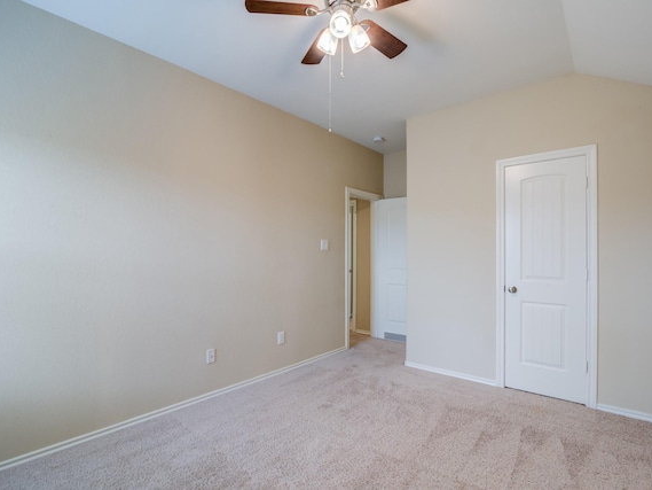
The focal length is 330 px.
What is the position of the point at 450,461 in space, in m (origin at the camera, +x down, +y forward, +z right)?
(1.24, 1.88, 0.71)

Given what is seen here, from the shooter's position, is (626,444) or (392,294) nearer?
(626,444)

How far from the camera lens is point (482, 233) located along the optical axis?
3039 mm

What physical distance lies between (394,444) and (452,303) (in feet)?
5.14

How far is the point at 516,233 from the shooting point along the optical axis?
2877 millimetres

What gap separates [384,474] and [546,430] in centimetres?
124

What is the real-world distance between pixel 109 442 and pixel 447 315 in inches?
113

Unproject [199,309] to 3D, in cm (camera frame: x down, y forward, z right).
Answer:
(52, 267, -102)

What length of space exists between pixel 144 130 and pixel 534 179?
10.2 ft

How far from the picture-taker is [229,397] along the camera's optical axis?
2.72 meters

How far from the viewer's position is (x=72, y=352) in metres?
2.04

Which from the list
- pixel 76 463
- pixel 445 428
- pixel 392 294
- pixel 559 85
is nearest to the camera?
pixel 76 463

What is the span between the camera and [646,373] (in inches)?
91.4

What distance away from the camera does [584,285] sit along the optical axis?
2560mm

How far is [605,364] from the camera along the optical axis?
8.10 ft

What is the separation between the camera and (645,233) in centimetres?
233

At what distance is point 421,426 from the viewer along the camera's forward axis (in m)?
2.26

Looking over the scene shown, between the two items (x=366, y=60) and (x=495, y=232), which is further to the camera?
(x=495, y=232)

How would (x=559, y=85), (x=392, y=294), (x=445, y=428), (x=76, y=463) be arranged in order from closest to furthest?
(x=76, y=463), (x=445, y=428), (x=559, y=85), (x=392, y=294)

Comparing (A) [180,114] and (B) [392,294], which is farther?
(B) [392,294]

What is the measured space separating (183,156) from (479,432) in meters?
2.91

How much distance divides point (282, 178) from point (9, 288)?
2.20 meters

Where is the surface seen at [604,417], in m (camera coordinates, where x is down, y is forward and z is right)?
(1.24, 2.38, 2.01)
